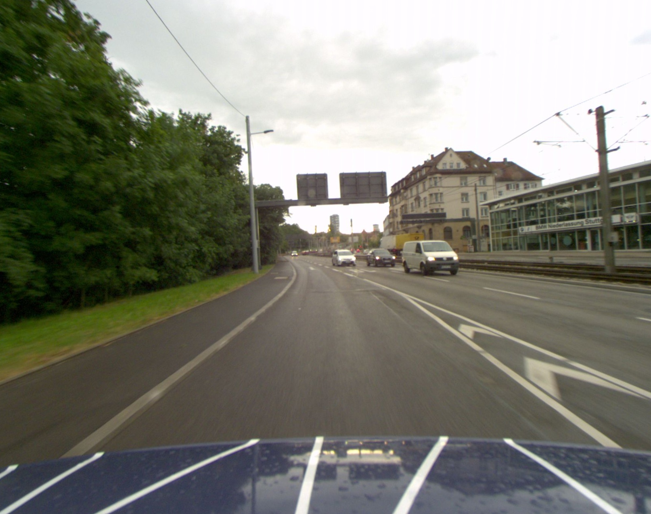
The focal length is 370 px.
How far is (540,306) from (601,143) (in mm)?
11617

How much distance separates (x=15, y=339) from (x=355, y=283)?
12.1 meters

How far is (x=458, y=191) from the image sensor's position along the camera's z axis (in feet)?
247

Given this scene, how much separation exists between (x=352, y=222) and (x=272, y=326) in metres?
67.1

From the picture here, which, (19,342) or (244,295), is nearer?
(19,342)

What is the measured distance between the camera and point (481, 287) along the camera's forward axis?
13.7 meters

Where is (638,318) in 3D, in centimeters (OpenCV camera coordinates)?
(651, 129, 776)

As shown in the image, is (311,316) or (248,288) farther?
(248,288)

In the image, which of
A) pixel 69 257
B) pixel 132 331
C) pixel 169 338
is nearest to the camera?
pixel 169 338

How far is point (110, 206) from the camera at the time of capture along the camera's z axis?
11.6 meters

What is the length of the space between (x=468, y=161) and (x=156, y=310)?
3018 inches

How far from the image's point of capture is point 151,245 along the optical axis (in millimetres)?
15770

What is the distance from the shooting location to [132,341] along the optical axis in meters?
6.81

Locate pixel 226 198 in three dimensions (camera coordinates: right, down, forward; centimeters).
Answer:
(-650, -385, 2400)

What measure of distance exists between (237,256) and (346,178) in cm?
1157

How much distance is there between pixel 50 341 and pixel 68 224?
17.1 feet

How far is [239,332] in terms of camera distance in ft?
24.5

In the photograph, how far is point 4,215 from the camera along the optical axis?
10.6 metres

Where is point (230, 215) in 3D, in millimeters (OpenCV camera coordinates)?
(-6608, -2900, 25357)

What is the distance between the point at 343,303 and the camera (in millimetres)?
11177

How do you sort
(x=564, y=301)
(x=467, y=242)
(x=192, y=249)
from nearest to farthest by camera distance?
1. (x=564, y=301)
2. (x=192, y=249)
3. (x=467, y=242)

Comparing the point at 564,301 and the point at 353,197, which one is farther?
the point at 353,197

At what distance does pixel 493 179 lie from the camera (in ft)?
250
